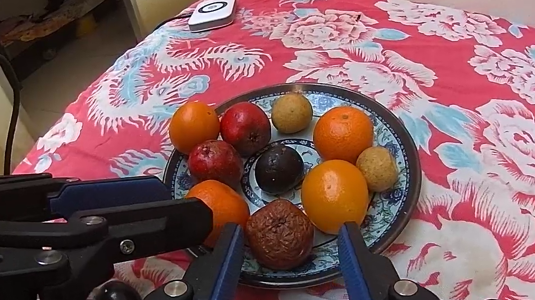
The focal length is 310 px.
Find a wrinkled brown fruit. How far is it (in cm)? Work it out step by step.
Location: (279, 231)
Edges: (263, 206), (298, 265)
Apparent size = sqrt((298 - 263)**2 + (265 - 206)**2) = 69 px
Physical size ~ 3.0 cm
Depth = focal length * physical size / apparent size = 310 * 3.0 / 69 = 13.5 cm
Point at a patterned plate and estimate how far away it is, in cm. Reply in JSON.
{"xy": [390, 211], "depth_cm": 14.9}
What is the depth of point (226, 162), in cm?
15.7
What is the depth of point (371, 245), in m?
0.14
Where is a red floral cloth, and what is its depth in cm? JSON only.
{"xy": [529, 213], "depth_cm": 14.1}
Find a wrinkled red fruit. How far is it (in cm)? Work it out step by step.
Location: (213, 159)
Edges: (189, 154), (241, 169)
Apparent size = sqrt((241 - 189)**2 + (169 - 154)**2) = 54 px
Physical size ~ 2.9 cm
Depth = focal length * physical size / apparent size = 310 * 2.9 / 54 = 16.6 cm
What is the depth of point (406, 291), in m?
0.07
